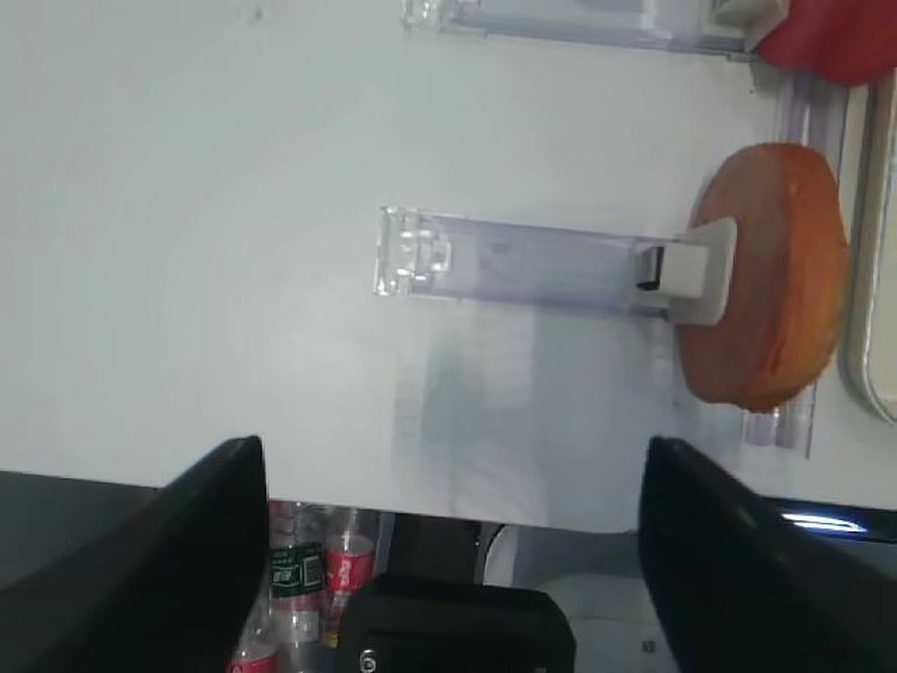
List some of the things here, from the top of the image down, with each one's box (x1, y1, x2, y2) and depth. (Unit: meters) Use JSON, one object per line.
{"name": "red plastic object", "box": [757, 0, 897, 86], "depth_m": 0.240}
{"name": "clear plastic rail", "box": [376, 208, 669, 317], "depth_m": 0.293}

